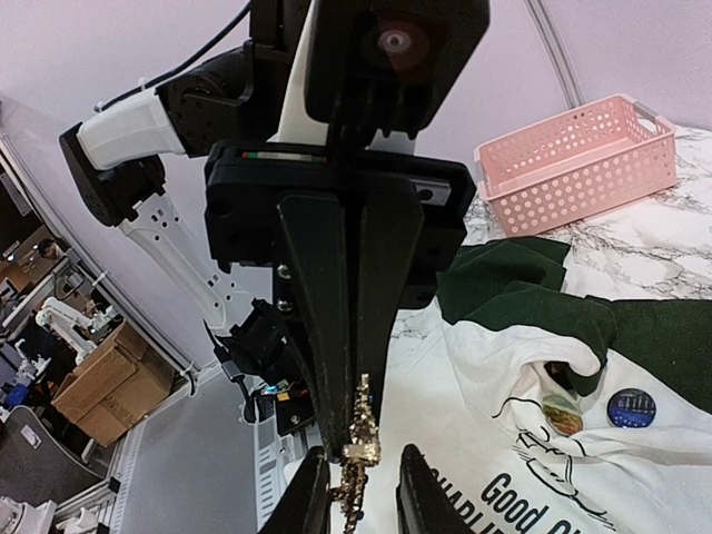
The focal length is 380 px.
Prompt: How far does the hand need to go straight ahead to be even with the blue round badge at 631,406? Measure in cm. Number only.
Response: 10.5

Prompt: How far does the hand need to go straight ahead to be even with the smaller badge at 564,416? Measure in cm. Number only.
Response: 11.9

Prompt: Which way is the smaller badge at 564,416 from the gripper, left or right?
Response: right

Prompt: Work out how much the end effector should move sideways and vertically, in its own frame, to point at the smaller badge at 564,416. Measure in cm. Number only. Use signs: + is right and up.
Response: (16.5, -13.0)

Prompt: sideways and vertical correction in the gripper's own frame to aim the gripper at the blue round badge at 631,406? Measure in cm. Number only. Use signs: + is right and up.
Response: (22.2, -11.7)

